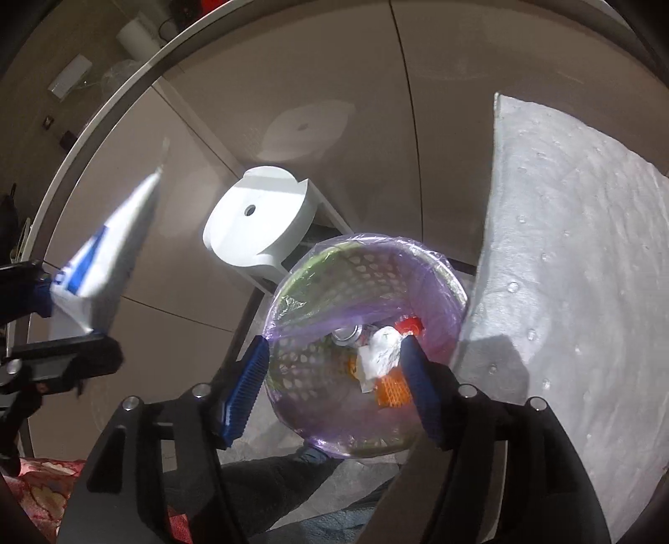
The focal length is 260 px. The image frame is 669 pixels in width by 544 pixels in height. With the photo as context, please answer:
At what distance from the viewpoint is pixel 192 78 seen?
357 millimetres

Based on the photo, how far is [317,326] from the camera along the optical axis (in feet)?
1.22

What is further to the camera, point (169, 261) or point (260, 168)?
point (260, 168)

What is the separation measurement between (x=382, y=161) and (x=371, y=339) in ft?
1.10

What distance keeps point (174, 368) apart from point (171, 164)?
23.28 inches

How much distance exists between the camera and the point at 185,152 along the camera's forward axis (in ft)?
1.67

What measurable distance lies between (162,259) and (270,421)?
670 millimetres

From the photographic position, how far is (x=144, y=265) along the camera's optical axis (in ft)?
1.66

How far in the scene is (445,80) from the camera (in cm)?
24.0

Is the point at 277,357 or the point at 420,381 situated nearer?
the point at 420,381

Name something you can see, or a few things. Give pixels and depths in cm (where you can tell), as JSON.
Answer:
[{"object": "worktop", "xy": [576, 260]}, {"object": "waste basket", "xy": [335, 268], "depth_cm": 35.1}, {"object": "white round stool", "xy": [259, 221], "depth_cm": 56.2}, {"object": "crumpled tissue", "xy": [381, 349], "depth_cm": 41.3}]

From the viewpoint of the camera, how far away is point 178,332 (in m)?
0.65

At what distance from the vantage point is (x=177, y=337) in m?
0.65

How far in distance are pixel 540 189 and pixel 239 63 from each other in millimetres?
472

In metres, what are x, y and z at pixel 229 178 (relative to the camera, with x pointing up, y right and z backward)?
(0.282, -0.304, -0.670)

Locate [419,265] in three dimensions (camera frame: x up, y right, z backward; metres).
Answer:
(0.011, 0.098, -0.285)

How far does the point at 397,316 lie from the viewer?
1.455 feet

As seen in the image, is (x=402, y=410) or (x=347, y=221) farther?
(x=347, y=221)
